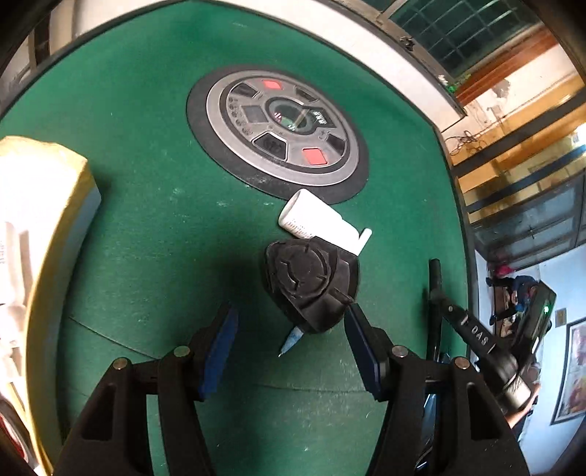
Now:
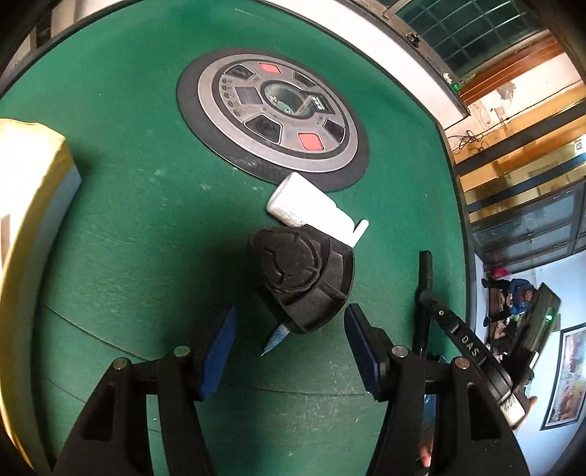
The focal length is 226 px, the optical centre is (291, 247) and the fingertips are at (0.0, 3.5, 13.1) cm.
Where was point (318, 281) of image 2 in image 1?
[328, 287]
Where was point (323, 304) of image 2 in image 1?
[334, 307]
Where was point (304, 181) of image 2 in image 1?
[311, 196]
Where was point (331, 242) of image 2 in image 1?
[338, 252]
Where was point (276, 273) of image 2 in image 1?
[291, 281]
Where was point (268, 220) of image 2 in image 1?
[281, 233]
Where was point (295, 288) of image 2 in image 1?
[308, 294]
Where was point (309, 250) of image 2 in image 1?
[319, 260]
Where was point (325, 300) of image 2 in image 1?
[335, 303]
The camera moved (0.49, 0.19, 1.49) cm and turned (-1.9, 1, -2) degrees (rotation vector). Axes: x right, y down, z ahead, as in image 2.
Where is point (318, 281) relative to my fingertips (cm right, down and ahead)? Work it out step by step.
Match in image 1: (328, 287)
Lens distortion: small
Without the rotation = (328, 287) rotated by (1.9, -1, 2) degrees = (322, 280)
Disparity in x = 322 - 318 = 4 px, too small to triangulate
Estimated depth ≈ 12.6 cm
Right of the camera = (x - centre x) × depth / focal length = (318 - 291) × 12.6 / 226 = 1.5 cm
Down from the camera = (y - centre y) × depth / focal length = (281 - 247) × 12.6 / 226 = 1.9 cm
From the fingertips = (right, down, depth) - fingertips = (1.5, 1.9, 12.6) - (0.0, 3.5, 13.1) = (1.5, -1.6, -0.5) cm
Between the fingers? maybe
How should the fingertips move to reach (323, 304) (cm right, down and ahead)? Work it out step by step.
Match in image 1: (334, 307)
Lens distortion: small
Without the rotation = (334, 307) rotated by (1.9, -1, 2) degrees = (328, 300)
Disparity in x = 328 - 323 = 5 px, too small to triangulate
Estimated depth ≈ 12.5 cm
Right of the camera = (x - centre x) × depth / focal length = (323 - 291) × 12.5 / 226 = 1.8 cm
Down from the camera = (y - centre y) × depth / focal length = (304 - 247) × 12.5 / 226 = 3.2 cm
From the fingertips = (right, down, depth) - fingertips = (1.8, 3.2, 12.5) - (0.0, 3.5, 13.1) = (1.8, -0.3, -0.6) cm
Between the fingers? yes
